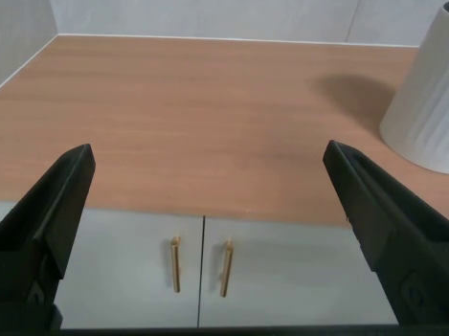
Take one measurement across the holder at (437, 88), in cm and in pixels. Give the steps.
Actual span ~ 21.5 cm
Opposite edges: (437, 11), (437, 171)
Apparent span = 171 - 11 = 160 px
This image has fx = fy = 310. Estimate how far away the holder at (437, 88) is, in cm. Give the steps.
Depth = focal length * actual span / apparent span = 310 * 21.5 / 160 = 41.7 cm
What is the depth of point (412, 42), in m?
0.780
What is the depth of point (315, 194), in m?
0.396
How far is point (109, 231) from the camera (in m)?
0.429
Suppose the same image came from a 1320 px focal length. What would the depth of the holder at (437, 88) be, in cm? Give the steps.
Depth = focal length * actual span / apparent span = 1320 * 21.5 / 160 = 177.4 cm
